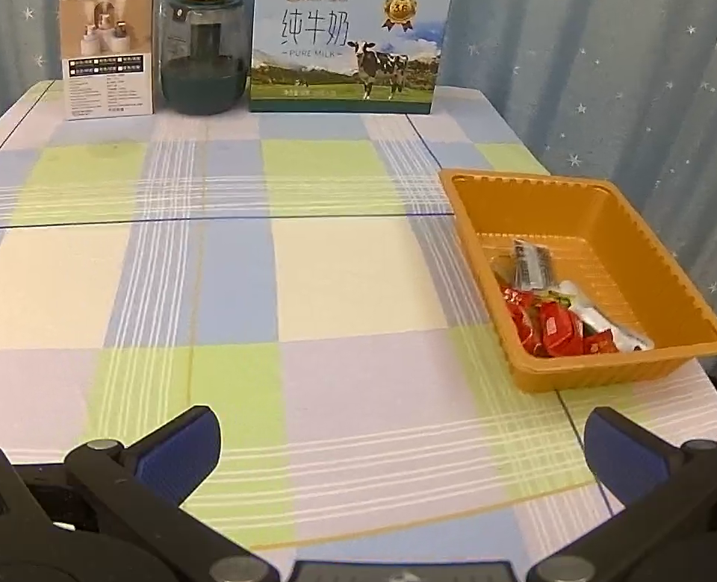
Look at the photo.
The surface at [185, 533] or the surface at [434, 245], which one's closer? surface at [185, 533]
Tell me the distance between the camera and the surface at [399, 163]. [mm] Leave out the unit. 690
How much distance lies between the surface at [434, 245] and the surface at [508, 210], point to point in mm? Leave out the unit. 93
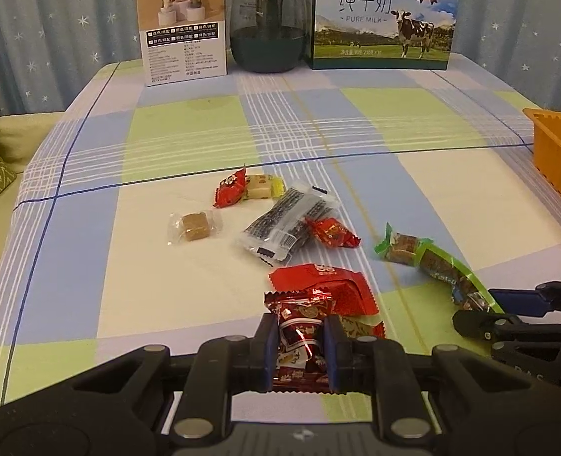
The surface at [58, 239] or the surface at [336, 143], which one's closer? surface at [58, 239]
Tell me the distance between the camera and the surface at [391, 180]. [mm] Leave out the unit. 360
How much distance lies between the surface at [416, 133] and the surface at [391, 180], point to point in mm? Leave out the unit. 112
